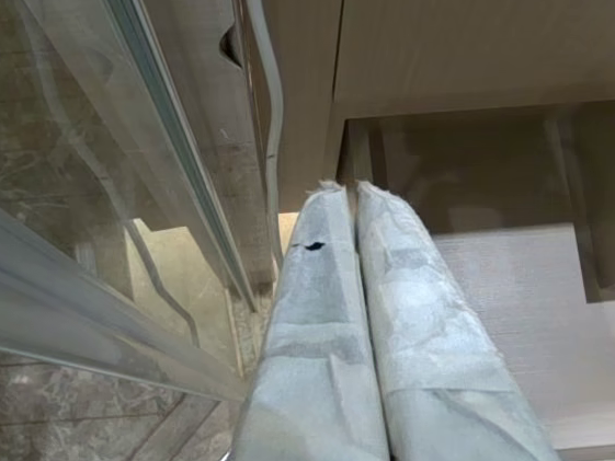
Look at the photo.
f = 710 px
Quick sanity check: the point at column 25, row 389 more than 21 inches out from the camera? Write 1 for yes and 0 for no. 1
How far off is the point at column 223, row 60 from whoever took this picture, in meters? 0.359 meters.
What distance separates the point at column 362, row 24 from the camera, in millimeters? 430 millimeters.
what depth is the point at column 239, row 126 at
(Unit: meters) 0.441 meters.
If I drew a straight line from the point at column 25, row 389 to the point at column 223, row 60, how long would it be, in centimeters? 70.2 centimeters.
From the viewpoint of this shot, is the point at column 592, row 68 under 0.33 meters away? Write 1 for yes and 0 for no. 0
